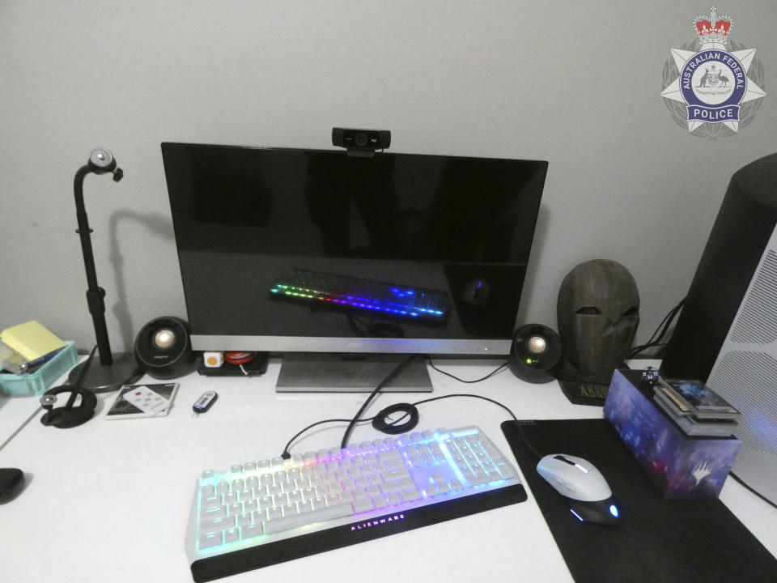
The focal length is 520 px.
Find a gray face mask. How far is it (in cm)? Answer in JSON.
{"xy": [596, 319], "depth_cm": 92.9}
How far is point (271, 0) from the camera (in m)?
0.817
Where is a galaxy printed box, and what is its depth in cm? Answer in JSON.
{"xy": [666, 443], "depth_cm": 73.1}
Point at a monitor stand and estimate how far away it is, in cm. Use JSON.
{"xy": [350, 373], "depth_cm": 93.8}
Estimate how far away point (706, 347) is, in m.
0.815
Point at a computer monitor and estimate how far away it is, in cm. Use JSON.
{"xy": [350, 253], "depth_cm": 86.2}
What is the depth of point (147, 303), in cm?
98.3
